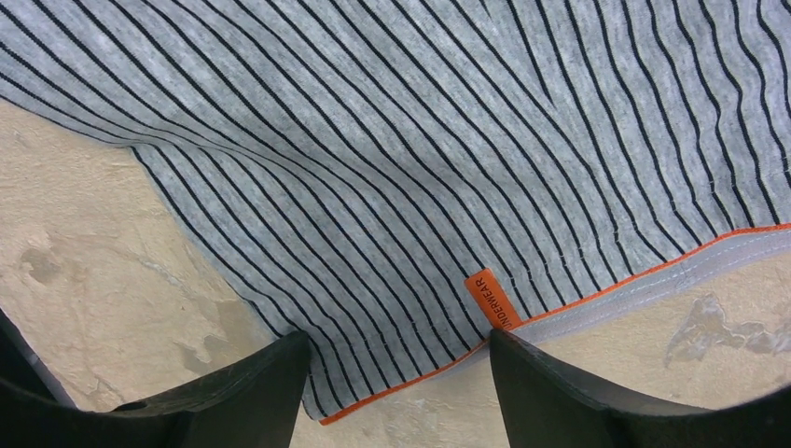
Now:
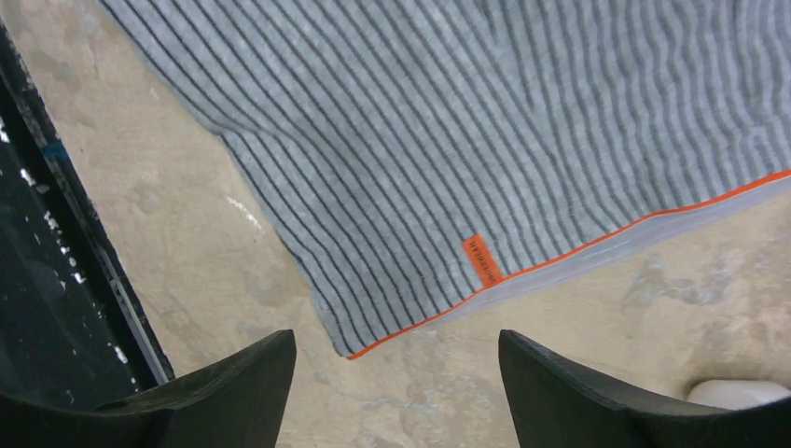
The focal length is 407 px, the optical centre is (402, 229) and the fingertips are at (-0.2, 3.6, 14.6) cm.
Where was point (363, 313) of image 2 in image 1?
[340, 362]
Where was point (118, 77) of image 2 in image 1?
out of view
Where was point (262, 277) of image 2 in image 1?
[200, 349]
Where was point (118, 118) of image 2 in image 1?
out of view
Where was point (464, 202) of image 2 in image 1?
[466, 228]
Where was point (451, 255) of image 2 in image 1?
[451, 295]
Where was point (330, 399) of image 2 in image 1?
out of view
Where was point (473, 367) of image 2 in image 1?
[474, 437]
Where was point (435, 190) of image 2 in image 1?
[425, 214]
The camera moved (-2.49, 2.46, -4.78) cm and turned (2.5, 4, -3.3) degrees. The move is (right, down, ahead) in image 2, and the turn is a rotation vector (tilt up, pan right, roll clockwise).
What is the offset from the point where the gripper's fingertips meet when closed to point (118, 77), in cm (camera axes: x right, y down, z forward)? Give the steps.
Match in image 1: out of view, so can't triangulate
Estimated depth ≈ 15.5 cm
Right of the camera ≈ -11.0 cm
Down from the camera ≈ -5.9 cm
From the fingertips = (right, down, depth) - fingertips = (-11.0, -5.9, 15.5) - (-0.2, 3.6, 14.6) = (-10.8, -9.5, 0.9) cm
Between the fingers? no
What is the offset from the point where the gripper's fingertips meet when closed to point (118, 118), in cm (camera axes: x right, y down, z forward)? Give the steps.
Match in image 1: out of view, so can't triangulate
Estimated depth ≈ 16.1 cm
Right of the camera ≈ -11.4 cm
Down from the camera ≈ -4.5 cm
From the fingertips = (right, down, depth) - fingertips = (-11.4, -4.5, 16.1) - (-0.2, 3.6, 14.6) = (-11.2, -8.1, 1.5) cm
Between the fingers? no
